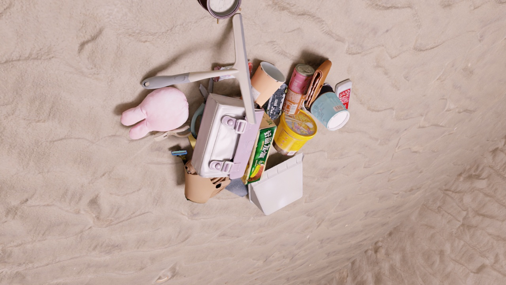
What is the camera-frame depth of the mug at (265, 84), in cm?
95.2
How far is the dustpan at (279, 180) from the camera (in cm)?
134.7
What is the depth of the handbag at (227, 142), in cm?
92.1
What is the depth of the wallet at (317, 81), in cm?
100.8
